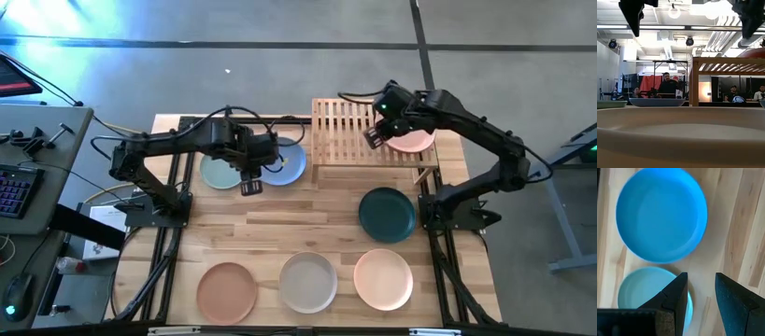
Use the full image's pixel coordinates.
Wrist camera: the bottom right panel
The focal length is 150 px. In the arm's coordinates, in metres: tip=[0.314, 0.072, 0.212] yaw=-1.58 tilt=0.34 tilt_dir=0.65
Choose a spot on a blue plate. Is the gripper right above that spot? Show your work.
Blue plate: at (661, 214)
Where the gripper would land: (716, 253)
Error right in the image ≈ -0.121 m
Error up in the image ≈ 0.085 m
Image right, in the arm's axes = (cos(yaw), sin(yaw)) = (cos(-1.58), sin(-1.58)) = (-0.009, -1.000)
Image up, in the arm's axes = (-sin(yaw), cos(yaw)) = (1.000, -0.009)
Move = error right * image right + error up * image up = -0.121 * (-0.009, -1.000) + 0.085 * (1.000, -0.009) = (0.086, 0.120) m
Goal = tip + move = (0.314, 0.072) + (0.086, 0.120) = (0.400, 0.192) m
Length of the move = sqrt(0.086^2 + 0.120^2) = 0.148 m
Lined up (within 0.02 m)? 0.148 >= 0.02, so no
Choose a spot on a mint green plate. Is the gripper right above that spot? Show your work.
Mint green plate: at (647, 291)
Where the gripper would land: (716, 253)
Error right in the image ≈ -0.166 m
Error up in the image ≈ -0.096 m
Image right, in the arm's axes = (cos(yaw), sin(yaw)) = (cos(-1.58), sin(-1.58)) = (-0.009, -1.000)
Image up, in the arm's axes = (-sin(yaw), cos(yaw)) = (1.000, -0.009)
Move = error right * image right + error up * image up = -0.166 * (-0.009, -1.000) + (-0.096) * (1.000, -0.009) = (-0.095, 0.167) m
Goal = tip + move = (0.314, 0.072) + (-0.095, 0.167) = (0.219, 0.239) m
Length of the move = sqrt((-0.095)^2 + 0.167^2) = 0.192 m
Lined up (within 0.02 m)? 0.192 >= 0.02, so no
